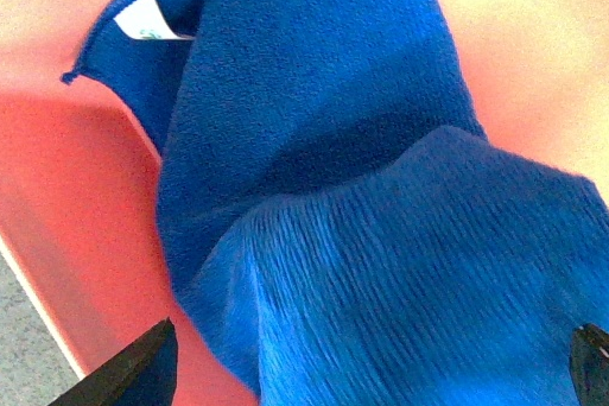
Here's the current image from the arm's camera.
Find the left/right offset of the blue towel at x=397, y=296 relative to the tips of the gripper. Right by 0.9cm
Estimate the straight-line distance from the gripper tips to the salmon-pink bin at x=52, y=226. 12.2cm
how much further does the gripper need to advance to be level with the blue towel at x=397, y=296 1.5cm
